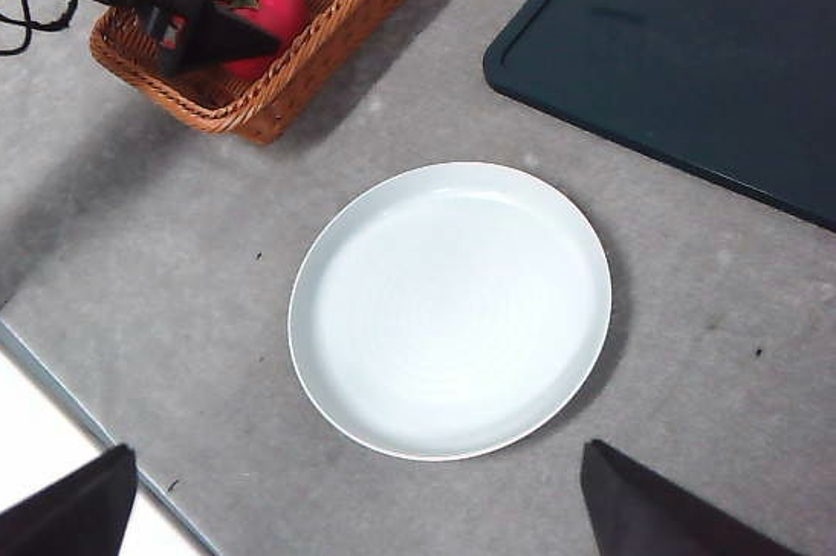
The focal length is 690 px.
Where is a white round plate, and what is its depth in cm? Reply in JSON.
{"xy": [450, 307], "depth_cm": 40.3}
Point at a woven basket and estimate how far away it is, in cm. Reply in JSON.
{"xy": [349, 3], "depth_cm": 45.4}
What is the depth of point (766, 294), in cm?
35.2
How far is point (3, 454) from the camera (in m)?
0.467
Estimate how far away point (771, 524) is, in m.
0.310
